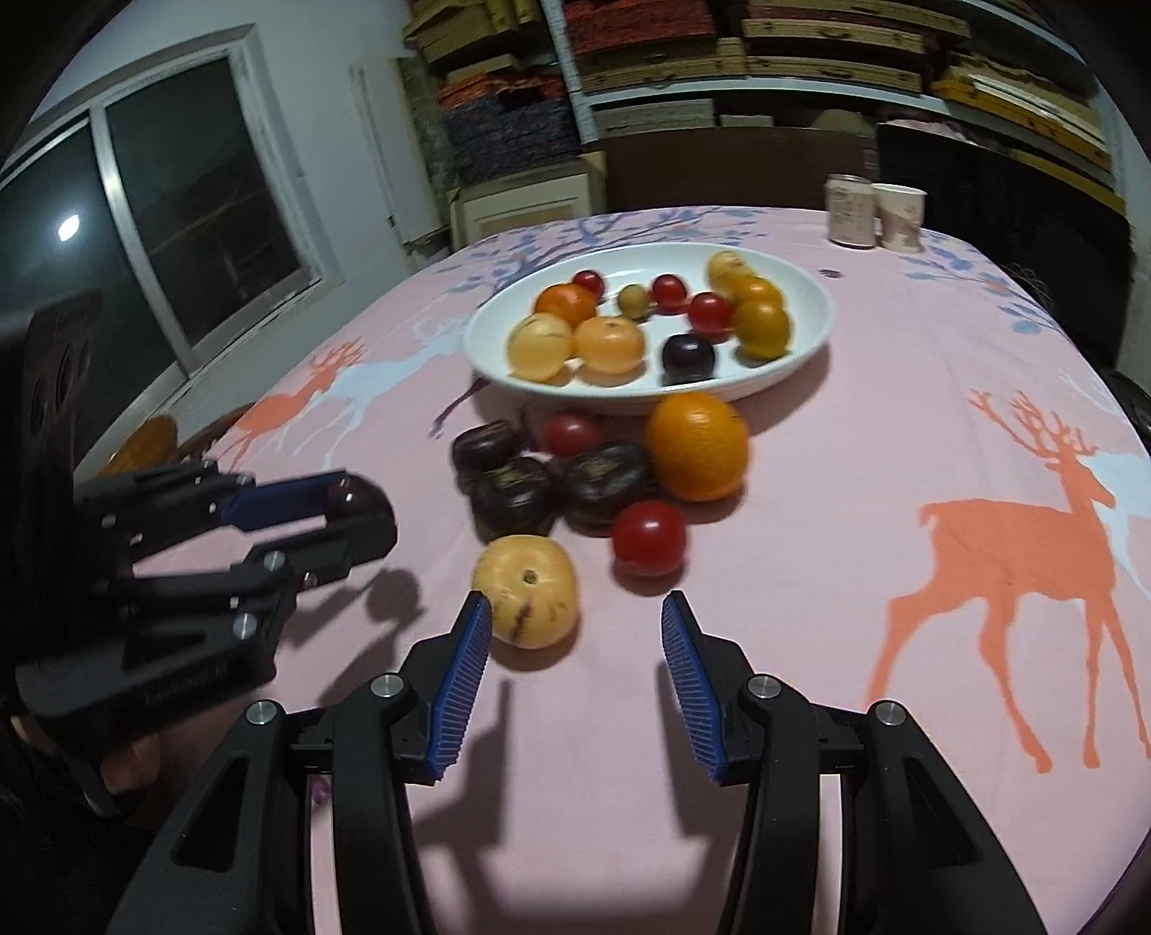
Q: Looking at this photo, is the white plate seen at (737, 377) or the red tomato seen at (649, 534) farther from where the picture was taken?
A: The white plate lies farther out.
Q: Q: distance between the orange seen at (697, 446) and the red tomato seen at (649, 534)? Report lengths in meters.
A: Best guess: 0.040 m.
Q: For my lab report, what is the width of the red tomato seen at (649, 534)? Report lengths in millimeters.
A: I'd estimate 27 mm.
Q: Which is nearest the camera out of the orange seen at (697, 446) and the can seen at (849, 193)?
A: Going with the orange.
